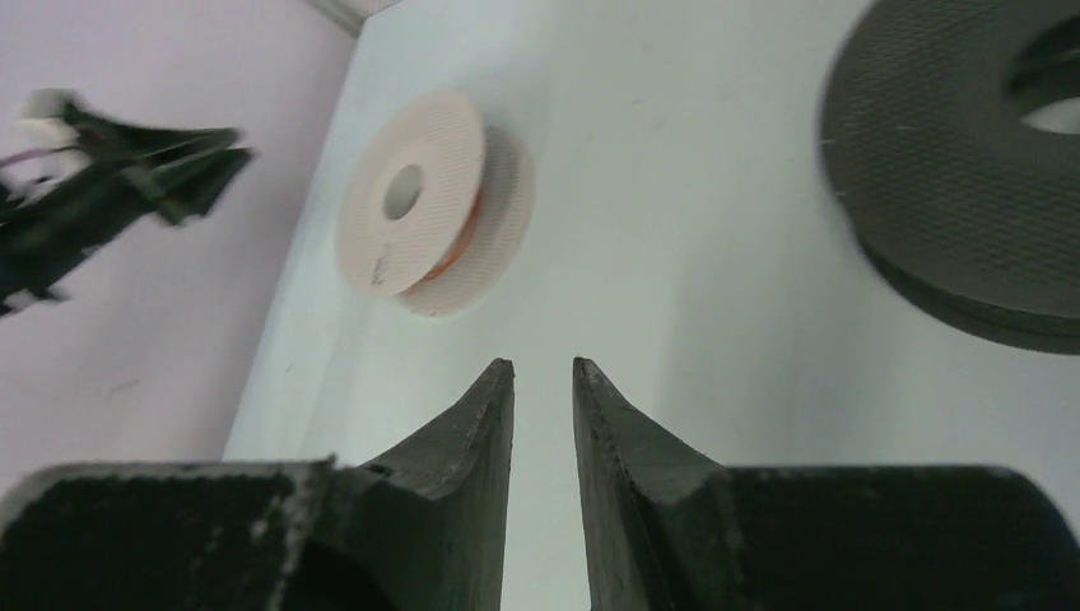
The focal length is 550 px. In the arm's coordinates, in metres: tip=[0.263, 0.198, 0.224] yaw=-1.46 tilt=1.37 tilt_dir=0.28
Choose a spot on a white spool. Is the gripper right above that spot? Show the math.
White spool: at (437, 206)
Where the gripper would land: (786, 461)
Offset right in the picture ≈ -0.216 m
Offset up in the picture ≈ 0.213 m
Picture right, in the arm's axes = (cos(yaw), sin(yaw)) = (cos(-1.46), sin(-1.46)) = (0.111, -0.994)
Picture up, in the arm's axes = (-sin(yaw), cos(yaw)) = (0.994, 0.111)
Move = offset right · picture right + offset up · picture up = -0.216 · (0.111, -0.994) + 0.213 · (0.994, 0.111) = (0.188, 0.238) m
Target = tip + move = (0.263, 0.198) + (0.188, 0.238) = (0.451, 0.436) m
Length of the move = √(0.188² + 0.238²) = 0.303 m
Lined up (within 0.02 m)? 0.303 ≥ 0.02, so no
